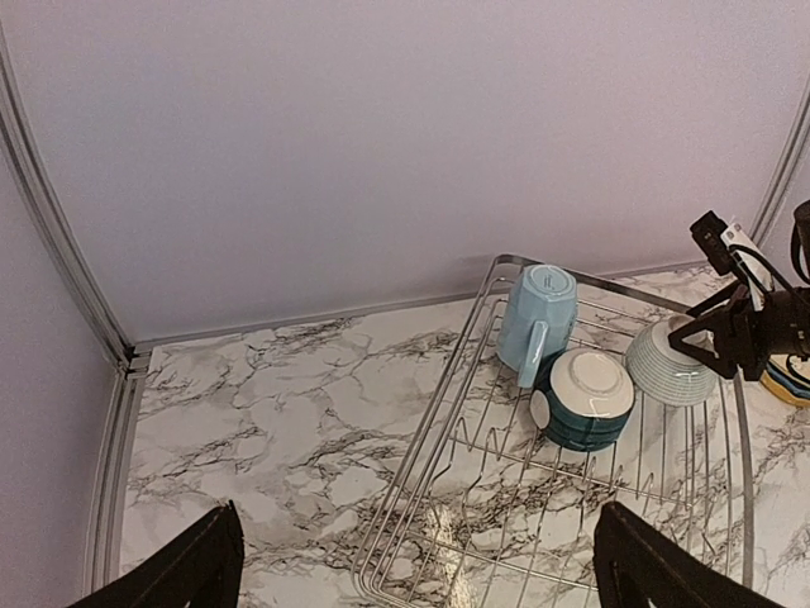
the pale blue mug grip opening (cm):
7.5
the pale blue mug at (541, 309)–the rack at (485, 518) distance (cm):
21.5
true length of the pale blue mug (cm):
13.3
